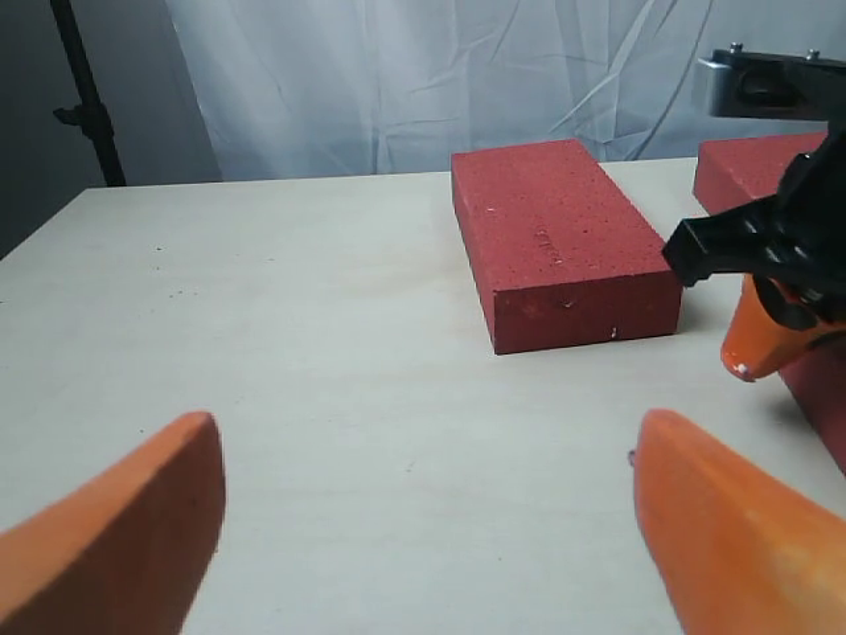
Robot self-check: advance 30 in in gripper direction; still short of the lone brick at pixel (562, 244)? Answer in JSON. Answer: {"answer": false}
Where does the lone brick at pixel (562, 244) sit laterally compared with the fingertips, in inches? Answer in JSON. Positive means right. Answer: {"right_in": 3.7}
